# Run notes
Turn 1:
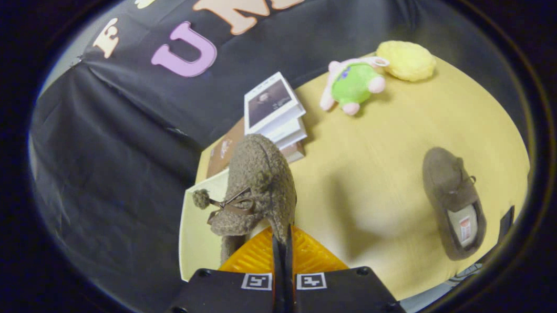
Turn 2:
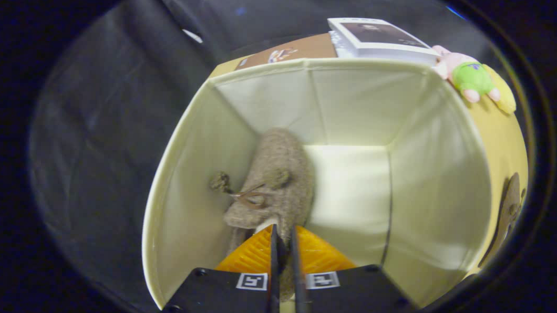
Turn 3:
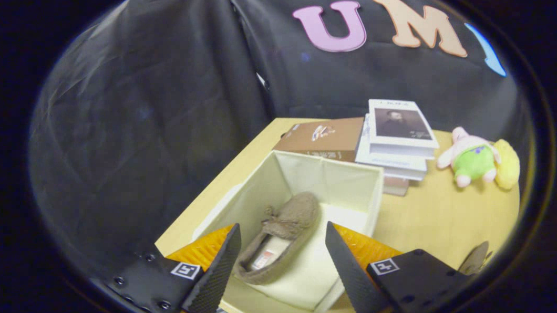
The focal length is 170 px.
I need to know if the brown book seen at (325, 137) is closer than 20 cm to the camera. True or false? False.
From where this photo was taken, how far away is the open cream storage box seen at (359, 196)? 26 cm.
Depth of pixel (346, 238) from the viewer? 11 cm.
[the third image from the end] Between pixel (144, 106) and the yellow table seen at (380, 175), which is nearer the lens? The yellow table seen at (380, 175).
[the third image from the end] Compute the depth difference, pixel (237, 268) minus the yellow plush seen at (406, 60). -19 cm.
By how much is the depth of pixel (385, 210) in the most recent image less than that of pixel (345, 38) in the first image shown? 23 cm.
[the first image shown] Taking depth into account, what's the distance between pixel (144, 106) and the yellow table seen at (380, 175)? 118 cm.
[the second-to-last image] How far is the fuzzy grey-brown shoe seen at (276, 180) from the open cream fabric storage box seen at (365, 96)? 11 cm.
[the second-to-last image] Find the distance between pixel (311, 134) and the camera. 19 cm.
